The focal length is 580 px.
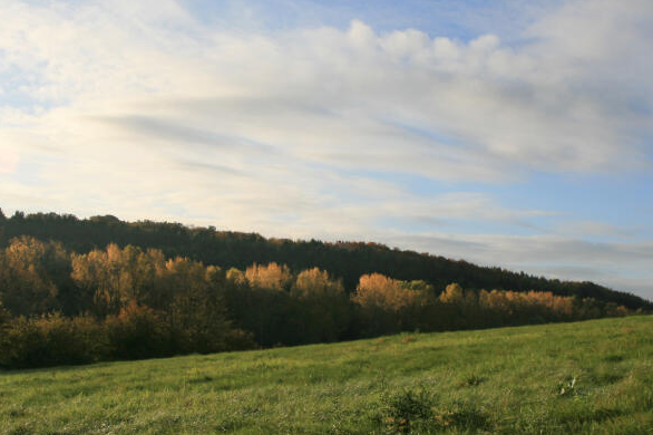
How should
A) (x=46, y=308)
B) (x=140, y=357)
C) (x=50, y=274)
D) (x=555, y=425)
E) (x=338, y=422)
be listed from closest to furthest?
(x=555, y=425), (x=338, y=422), (x=140, y=357), (x=46, y=308), (x=50, y=274)

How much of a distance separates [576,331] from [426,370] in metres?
7.69

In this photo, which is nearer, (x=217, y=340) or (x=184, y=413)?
(x=184, y=413)

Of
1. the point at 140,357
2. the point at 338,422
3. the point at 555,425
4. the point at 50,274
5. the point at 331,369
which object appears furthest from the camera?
the point at 50,274

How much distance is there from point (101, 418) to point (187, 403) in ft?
4.66

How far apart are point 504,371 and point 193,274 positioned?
2595 inches

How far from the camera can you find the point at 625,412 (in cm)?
662

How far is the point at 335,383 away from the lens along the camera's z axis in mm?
12013

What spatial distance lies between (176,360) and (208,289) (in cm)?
4567

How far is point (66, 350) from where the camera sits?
3636cm

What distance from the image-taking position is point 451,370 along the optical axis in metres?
11.8

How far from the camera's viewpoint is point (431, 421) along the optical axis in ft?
23.8

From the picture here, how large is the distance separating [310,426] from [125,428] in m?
3.32

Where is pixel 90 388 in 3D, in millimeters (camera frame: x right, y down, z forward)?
(-5805, 4338, 15445)

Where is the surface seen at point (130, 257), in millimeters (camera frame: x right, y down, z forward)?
(-25687, 5493, 82250)

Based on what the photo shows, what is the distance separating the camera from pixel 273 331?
74.7 m

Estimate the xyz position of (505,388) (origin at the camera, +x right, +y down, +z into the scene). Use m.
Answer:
(2.87, 2.74, 8.81)

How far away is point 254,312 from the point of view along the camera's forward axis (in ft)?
243

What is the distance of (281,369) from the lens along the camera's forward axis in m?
15.2

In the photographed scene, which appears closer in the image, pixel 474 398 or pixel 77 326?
pixel 474 398

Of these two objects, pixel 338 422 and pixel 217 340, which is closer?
pixel 338 422

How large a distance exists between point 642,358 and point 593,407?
14.8ft

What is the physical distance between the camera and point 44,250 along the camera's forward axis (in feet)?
284
